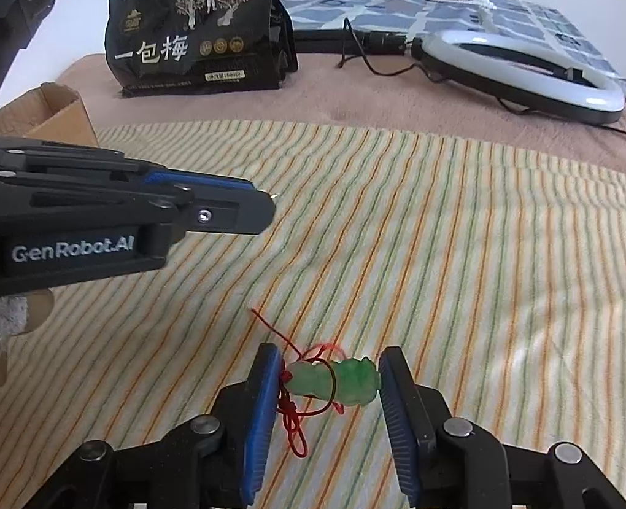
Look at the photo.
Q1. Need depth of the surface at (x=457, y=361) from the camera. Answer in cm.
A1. 14.6 cm

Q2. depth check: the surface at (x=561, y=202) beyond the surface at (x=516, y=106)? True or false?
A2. False

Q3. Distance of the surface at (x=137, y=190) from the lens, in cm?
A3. 9.9 cm

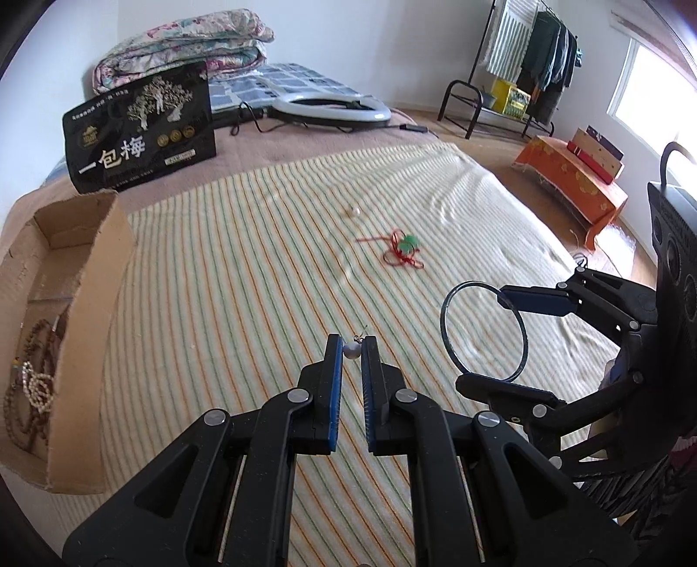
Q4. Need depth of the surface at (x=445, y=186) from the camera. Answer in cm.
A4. 35.6 cm

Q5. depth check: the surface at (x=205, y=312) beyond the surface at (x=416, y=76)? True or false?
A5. False

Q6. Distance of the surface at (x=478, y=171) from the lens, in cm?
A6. 42.3 cm

